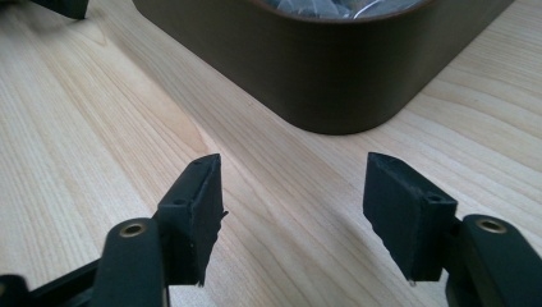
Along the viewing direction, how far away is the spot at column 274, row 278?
111 mm
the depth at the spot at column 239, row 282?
112 mm
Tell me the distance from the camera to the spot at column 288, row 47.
107 mm
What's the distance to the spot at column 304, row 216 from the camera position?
123 mm
